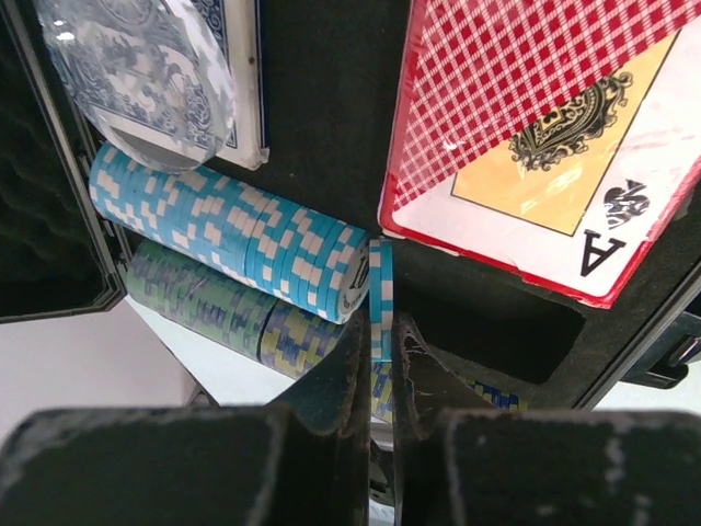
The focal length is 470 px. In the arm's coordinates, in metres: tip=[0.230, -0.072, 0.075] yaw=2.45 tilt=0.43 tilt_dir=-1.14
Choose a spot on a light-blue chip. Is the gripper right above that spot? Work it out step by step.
Light-blue chip: pixel (381, 283)
Where the gripper would land: (417, 260)
Offset right in the picture ≈ 0.001 m
Offset up in the picture ≈ 0.018 m (measured parallel to the ground, though from here the point appears below the landing spot)
Picture right, in the arm's axes = (cos(yaw), sin(yaw)) = (cos(2.45), sin(2.45)) = (-0.770, 0.638)
Picture up, in the arm's axes = (-sin(yaw), cos(yaw)) = (-0.638, -0.770)
Move = offset right × picture right + offset up × picture up = 0.001 × (-0.770, 0.638) + 0.018 × (-0.638, -0.770) = (-0.012, -0.013) m
Goal = tip + move = (0.230, -0.072) + (-0.012, -0.013) = (0.218, -0.085) m
Length of the move = √((-0.012)² + (-0.013)²) = 0.018 m
Lined up (within 0.02 m)? 0.018 < 0.02, so yes
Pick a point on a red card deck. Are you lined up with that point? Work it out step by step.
Red card deck: pixel (547, 144)
Where the gripper would land: (417, 260)
Offset right in the picture ≈ 0.037 m
Offset up in the picture ≈ 0.065 m
Picture right, in the arm's axes = (cos(yaw), sin(yaw)) = (cos(2.45), sin(2.45)) = (-0.770, 0.638)
Picture up, in the arm's axes = (-sin(yaw), cos(yaw)) = (-0.638, -0.770)
Move = offset right × picture right + offset up × picture up = 0.037 × (-0.770, 0.638) + 0.065 × (-0.638, -0.770) = (-0.070, -0.026) m
Goal = tip + move = (0.230, -0.072) + (-0.070, -0.026) = (0.160, -0.098) m
Length of the move = √((-0.070)² + (-0.026)²) = 0.075 m
Lined up (within 0.02 m)? 0.075 ≥ 0.02, so no
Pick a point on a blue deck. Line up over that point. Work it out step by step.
Blue deck: pixel (241, 66)
Where the gripper would land: (417, 260)
Offset right in the picture ≈ -0.042 m
Offset up in the picture ≈ 0.071 m
Picture right, in the arm's axes = (cos(yaw), sin(yaw)) = (cos(2.45), sin(2.45)) = (-0.770, 0.638)
Picture up, in the arm's axes = (-sin(yaw), cos(yaw)) = (-0.638, -0.770)
Move = offset right × picture right + offset up × picture up = -0.042 × (-0.770, 0.638) + 0.071 × (-0.638, -0.770) = (-0.013, -0.081) m
Goal = tip + move = (0.230, -0.072) + (-0.013, -0.081) = (0.217, -0.153) m
Length of the move = √((-0.013)² + (-0.081)²) = 0.082 m
Already lined up (within 0.02 m)? 0.082 ≥ 0.02, so no
